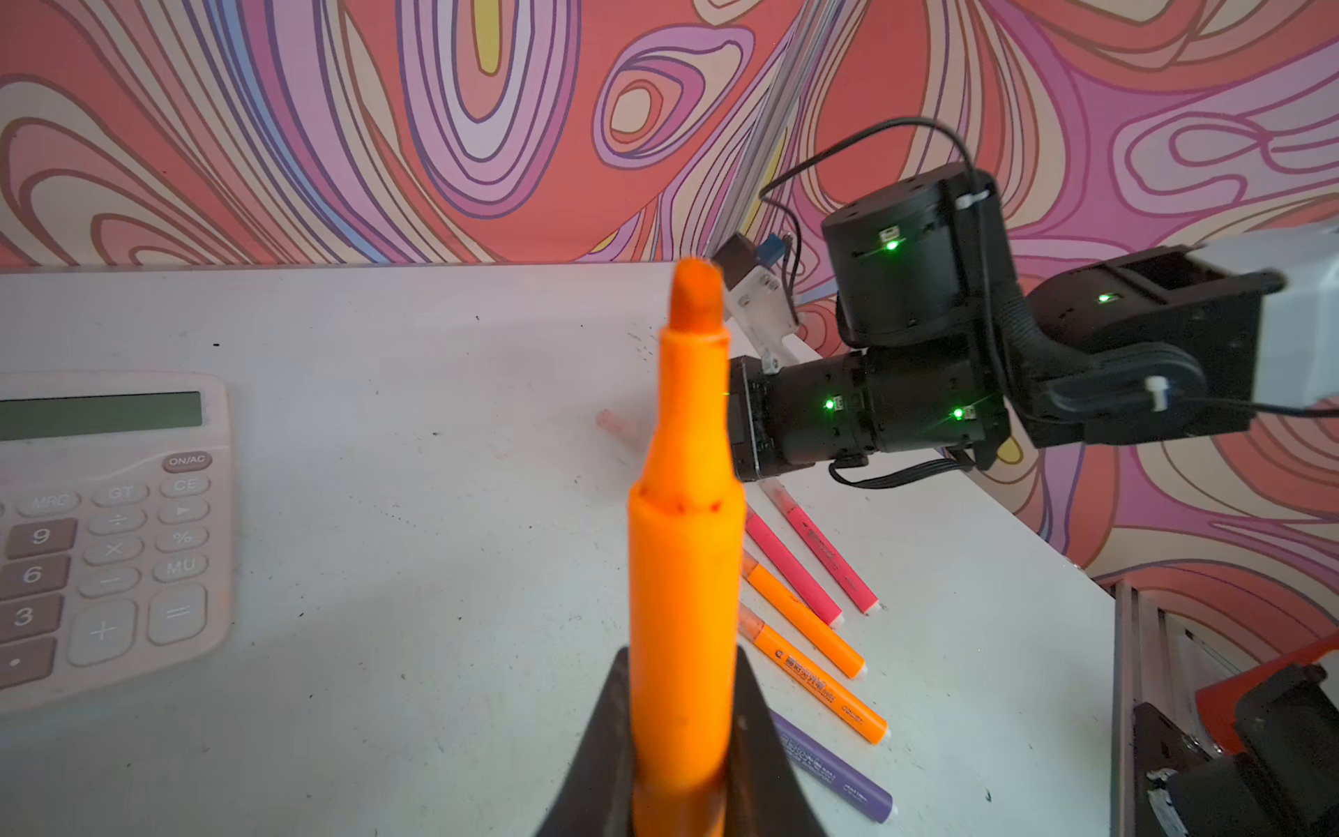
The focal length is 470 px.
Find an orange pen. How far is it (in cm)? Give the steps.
Position in the image: (685, 501)
Opposite edges: (629, 547), (741, 547)
Size in the image = 741 − 629 = 112 px
Actual size ≈ 1.5 cm
Distance from the camera = focal length × actual size / size in the image = 470 × 1.5 / 112 = 6.3 cm
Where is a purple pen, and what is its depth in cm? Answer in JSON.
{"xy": [872, 800], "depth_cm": 26.9}
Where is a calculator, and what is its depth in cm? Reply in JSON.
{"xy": [118, 568], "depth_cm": 20.8}
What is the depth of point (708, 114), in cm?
68.1
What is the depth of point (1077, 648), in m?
0.45
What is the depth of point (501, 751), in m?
0.23
